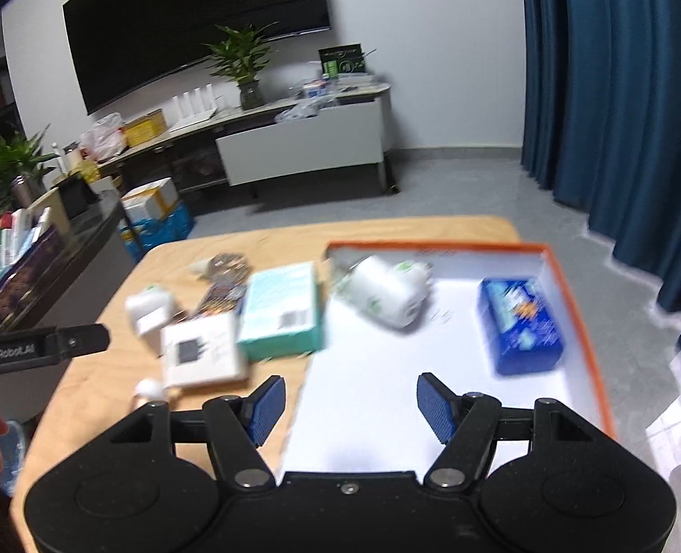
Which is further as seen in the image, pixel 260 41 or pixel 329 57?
pixel 329 57

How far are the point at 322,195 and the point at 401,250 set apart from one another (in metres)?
1.163

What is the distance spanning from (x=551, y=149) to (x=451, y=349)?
1332 mm

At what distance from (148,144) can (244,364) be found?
4.691 feet

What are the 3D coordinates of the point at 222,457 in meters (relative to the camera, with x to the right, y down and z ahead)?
(-0.025, 0.038, 0.060)

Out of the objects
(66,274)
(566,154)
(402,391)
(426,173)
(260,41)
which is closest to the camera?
(402,391)

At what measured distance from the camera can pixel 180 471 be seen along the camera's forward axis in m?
0.051

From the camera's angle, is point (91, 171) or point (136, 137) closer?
point (91, 171)

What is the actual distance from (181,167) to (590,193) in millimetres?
1733

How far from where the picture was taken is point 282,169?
3.965 ft

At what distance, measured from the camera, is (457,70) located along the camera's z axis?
1280mm

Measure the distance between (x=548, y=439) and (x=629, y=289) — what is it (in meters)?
1.073

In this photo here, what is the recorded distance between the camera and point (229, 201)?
1.556m

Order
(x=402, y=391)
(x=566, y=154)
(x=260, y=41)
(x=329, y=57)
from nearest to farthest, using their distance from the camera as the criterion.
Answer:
(x=402, y=391) < (x=566, y=154) < (x=260, y=41) < (x=329, y=57)

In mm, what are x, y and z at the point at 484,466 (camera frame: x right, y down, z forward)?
(31, 40, 58)

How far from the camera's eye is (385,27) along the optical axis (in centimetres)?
118.2

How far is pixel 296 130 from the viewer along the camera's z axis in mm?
1103

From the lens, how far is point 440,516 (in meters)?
0.043

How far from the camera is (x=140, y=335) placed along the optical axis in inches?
11.69

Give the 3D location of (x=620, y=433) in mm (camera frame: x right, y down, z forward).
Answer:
(596, 320, 459)

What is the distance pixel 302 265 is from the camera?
1.132 feet

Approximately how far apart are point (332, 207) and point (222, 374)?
1145 mm

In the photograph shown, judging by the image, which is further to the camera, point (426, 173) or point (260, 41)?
point (426, 173)
